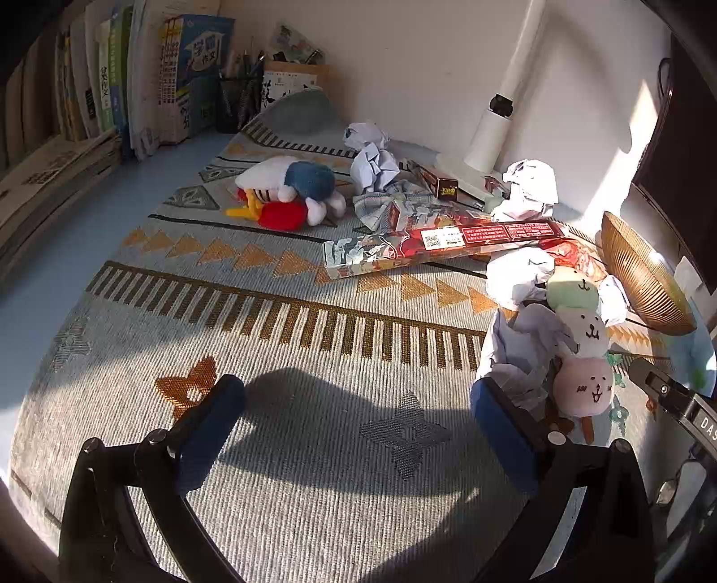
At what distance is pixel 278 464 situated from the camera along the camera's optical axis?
9.6 centimetres

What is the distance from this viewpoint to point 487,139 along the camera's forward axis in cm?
32.5

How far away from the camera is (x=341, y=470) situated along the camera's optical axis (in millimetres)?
99

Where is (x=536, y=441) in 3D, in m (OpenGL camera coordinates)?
(0.054, -0.042, -0.061)

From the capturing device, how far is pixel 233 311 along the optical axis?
0.461 ft

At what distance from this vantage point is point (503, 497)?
9.6cm

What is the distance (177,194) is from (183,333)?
16.2 centimetres

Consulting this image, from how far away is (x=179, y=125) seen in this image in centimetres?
28.3

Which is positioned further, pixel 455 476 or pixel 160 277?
pixel 160 277

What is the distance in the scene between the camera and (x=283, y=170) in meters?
0.188

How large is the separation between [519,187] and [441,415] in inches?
5.67

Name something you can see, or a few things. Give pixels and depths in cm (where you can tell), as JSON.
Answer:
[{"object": "pale blue tabletop", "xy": [112, 210]}, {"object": "mesh pen holder", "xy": [238, 103]}, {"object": "three-ball plush skewer", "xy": [580, 345]}, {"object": "woven patterned mat", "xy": [287, 403], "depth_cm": 11.4}, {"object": "crumpled paper ball", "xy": [520, 354], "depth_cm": 11.5}, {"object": "blue-and-white plush", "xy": [291, 184], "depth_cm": 18.5}]

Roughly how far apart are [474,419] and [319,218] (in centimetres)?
16.5

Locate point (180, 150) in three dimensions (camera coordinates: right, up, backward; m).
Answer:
(-0.243, 0.206, -0.284)

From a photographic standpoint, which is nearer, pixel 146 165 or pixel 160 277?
pixel 160 277

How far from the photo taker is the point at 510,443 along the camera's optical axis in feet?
0.233

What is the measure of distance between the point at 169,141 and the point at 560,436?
493mm
